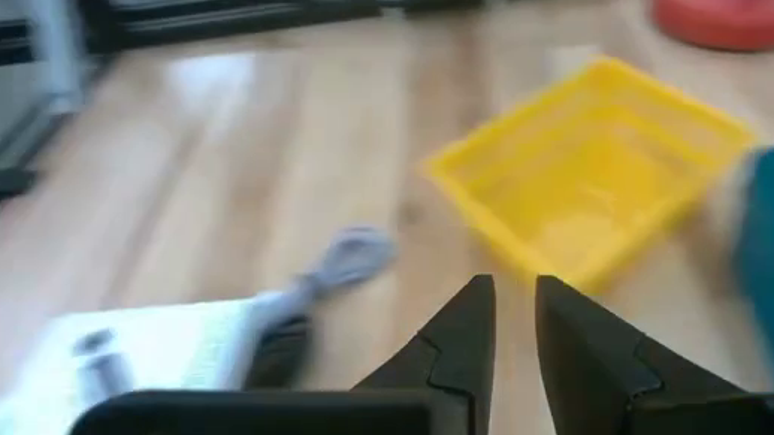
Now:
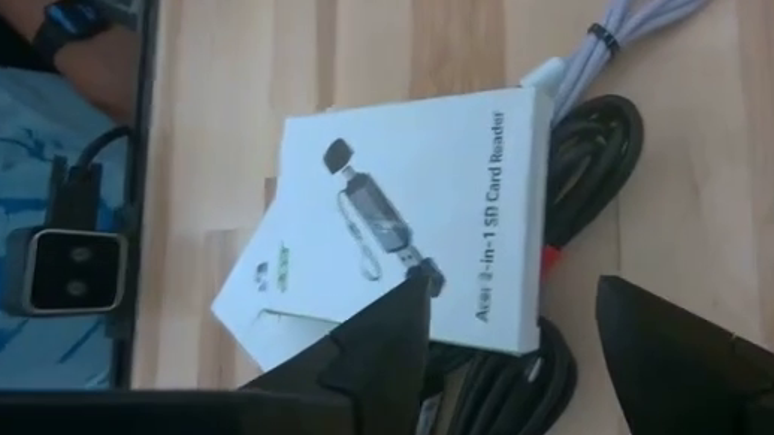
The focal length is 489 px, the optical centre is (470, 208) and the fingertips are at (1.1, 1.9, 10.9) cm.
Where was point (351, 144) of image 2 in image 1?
[115, 331]
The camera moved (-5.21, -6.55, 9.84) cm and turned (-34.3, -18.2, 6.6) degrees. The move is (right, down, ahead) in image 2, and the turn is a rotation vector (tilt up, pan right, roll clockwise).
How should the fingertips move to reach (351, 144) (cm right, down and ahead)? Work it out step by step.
In image 1: (115, 331)
Lens distortion: small
Corrected for the turn = (115, 331) rotated by (34.3, 18.2, -6.6) degrees = (310, 58)
Disparity in y = 58 − 144 = -86 px
Pixels from centre = 58 − 208 = -150 px
Depth = (focal length × move down − pixels from centre × move ahead) / disparity = (489 × (-6.55) − (-150) × 9.84) / (-86) = (-3202.95 − (-1476)) / (-86) = -1726.95 / (-86) = 20.1 cm
Right of the camera = (x − centre x) × depth / focal length = (351 − 470) × 20.1 / 489 = -4.9 cm
Down from the camera = (y − centre y) × depth / focal length = (144 − 208) × 20.1 / 489 = -2.6 cm
Offset = (right, down, depth) − fingertips = (-4.9, -2.6, 20.1) − (1.1, 1.9, 10.9) = (-6.0, -4.5, 9.2) cm
Between the fingers? no
